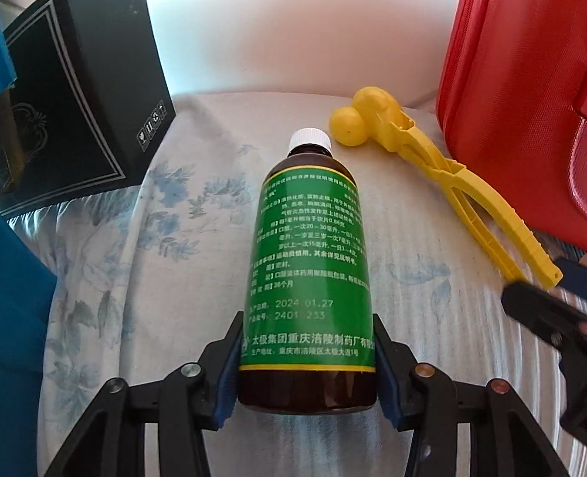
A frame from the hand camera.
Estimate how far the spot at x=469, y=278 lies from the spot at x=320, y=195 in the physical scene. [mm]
That's roughly 126 mm.
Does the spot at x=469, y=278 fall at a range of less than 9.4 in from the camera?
Yes
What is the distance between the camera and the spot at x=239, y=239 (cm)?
Maybe 18 cm.
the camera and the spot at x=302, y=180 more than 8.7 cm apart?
Yes
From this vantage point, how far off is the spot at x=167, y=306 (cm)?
15 cm or so.
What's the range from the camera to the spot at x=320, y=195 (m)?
Estimated at 0.11 m.
